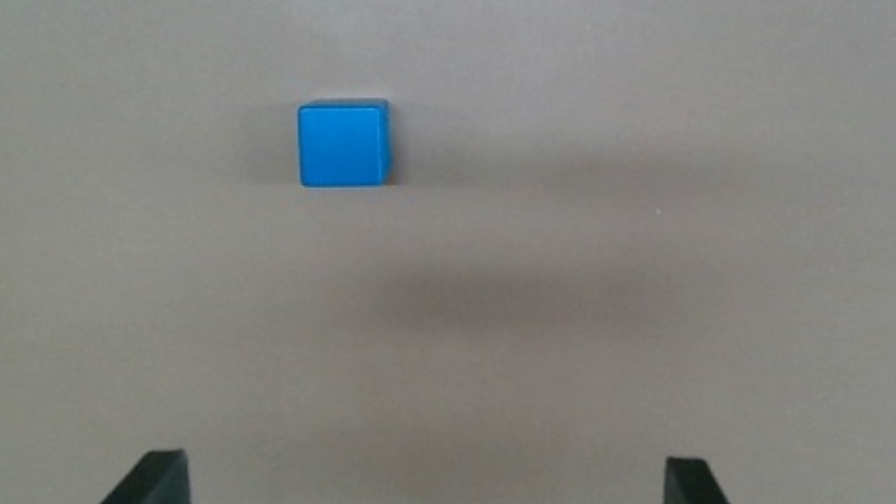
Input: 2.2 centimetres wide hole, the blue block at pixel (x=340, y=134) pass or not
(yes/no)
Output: no
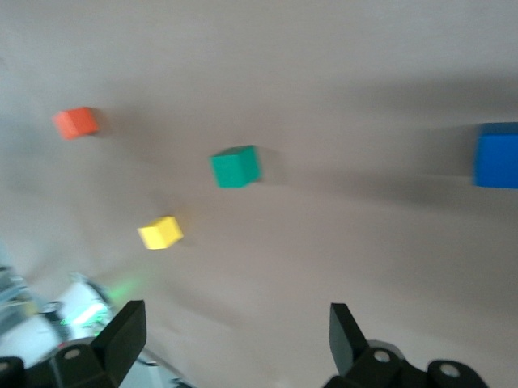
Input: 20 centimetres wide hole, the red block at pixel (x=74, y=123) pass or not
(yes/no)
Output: yes
